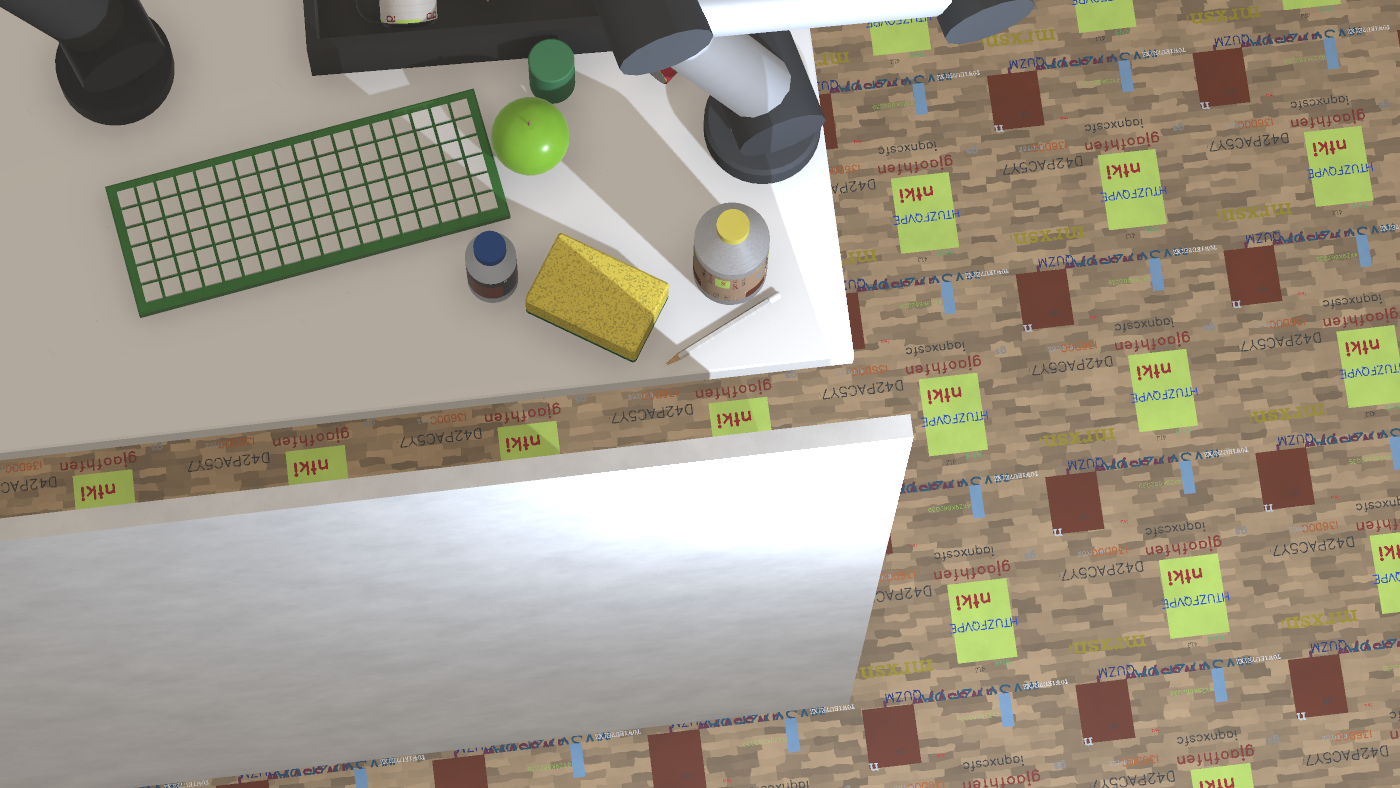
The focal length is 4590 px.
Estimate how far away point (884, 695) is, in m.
5.024
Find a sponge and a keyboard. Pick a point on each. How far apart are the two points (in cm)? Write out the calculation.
Sponge: at (597, 297), depth ≈ 424.8 cm
Keyboard: at (307, 203), depth ≈ 429.4 cm
Offset across the image ≈ 28.7 cm
Depth offset = 429.4 - 424.8 = 4.6 cm
Distance = √(offset across the image² + depth offset²) = √(28.7² + 4.6²) = 29.1 cm
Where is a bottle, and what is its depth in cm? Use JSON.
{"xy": [491, 267], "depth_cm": 420.2}
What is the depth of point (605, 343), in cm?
425.3
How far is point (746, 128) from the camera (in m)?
4.188
